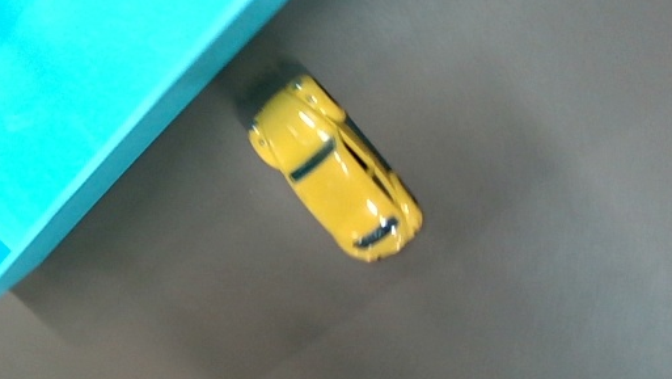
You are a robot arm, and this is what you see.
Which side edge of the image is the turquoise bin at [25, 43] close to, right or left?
Left
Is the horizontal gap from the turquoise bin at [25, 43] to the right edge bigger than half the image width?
Yes
